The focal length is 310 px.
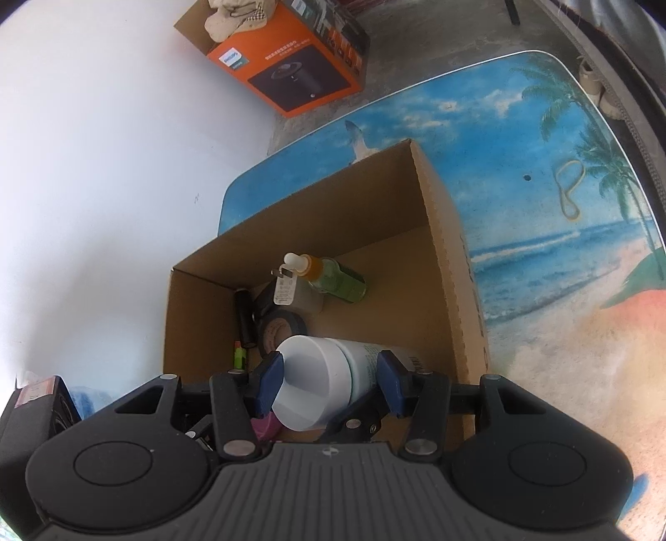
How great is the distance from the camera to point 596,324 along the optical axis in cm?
17.1

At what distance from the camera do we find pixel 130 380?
0.728 m

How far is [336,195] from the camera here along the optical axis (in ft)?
0.777

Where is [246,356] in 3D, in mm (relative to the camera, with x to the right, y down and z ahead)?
(-106, 92, 374)

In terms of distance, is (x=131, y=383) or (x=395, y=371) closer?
(x=395, y=371)

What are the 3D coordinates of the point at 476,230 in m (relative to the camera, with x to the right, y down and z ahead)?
(0.128, -0.047, 0.251)

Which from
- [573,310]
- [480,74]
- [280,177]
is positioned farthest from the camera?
[280,177]

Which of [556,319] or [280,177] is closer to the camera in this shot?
[556,319]

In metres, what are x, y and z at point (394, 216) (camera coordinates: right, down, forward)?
(0.056, -0.059, 0.266)

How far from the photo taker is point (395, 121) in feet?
1.108

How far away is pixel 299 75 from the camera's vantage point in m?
1.015

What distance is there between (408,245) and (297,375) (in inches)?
7.50

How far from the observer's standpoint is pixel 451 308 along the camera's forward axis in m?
0.143

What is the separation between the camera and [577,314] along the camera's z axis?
0.183 m

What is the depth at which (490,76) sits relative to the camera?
0.889ft

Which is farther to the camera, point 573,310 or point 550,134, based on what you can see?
point 550,134

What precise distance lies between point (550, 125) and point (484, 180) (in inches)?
3.98

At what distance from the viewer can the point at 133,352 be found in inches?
29.63

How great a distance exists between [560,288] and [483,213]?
9.7 cm

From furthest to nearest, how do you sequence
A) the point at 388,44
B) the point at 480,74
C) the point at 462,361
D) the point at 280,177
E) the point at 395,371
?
the point at 388,44
the point at 280,177
the point at 480,74
the point at 462,361
the point at 395,371

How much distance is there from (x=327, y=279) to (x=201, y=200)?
916 millimetres

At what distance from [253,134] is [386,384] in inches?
53.30

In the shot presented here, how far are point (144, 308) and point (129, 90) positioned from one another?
29.08 inches
